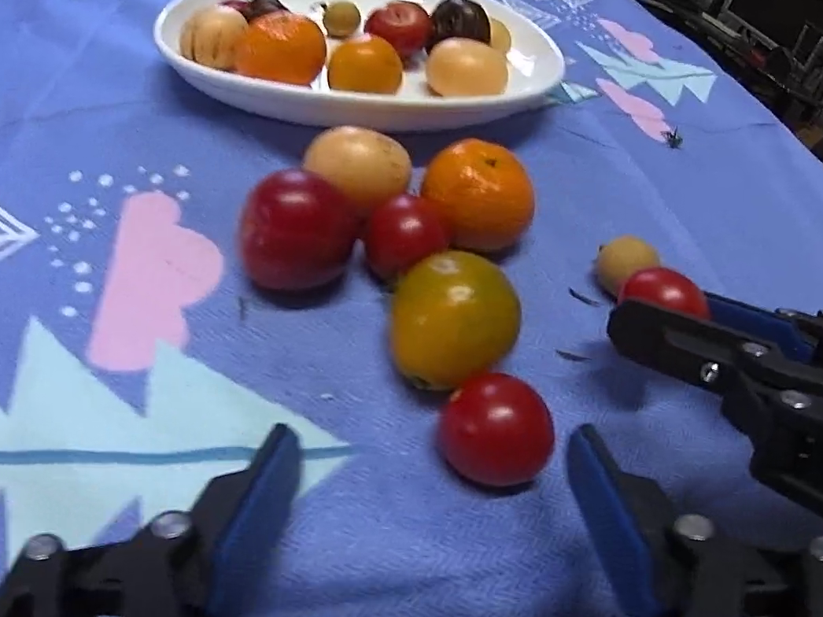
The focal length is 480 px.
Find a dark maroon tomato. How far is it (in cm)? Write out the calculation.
Position in the image: (298, 225)
Endpoints: (298, 169), (298, 290)
Size in pixels = 290 - 169 = 121 px
Physical size ≈ 3.9 cm
Distance from the camera = focal length * physical size / size in pixels = 480 * 3.9 / 121 = 15.5 cm
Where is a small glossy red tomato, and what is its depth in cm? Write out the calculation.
Position in the image: (495, 431)
Endpoints: (455, 391), (537, 473)
Size in pixels = sqrt((537 - 455)^2 + (473 - 391)^2) = 116 px
Physical size ≈ 3.1 cm
Distance from the camera = focal length * physical size / size in pixels = 480 * 3.1 / 116 = 12.8 cm
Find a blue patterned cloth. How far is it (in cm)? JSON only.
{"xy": [58, 349], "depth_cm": 12.4}
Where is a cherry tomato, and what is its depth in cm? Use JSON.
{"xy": [403, 23], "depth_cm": 24.5}
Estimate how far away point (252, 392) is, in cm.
13.5
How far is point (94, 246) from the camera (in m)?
0.156
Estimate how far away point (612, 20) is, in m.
0.460
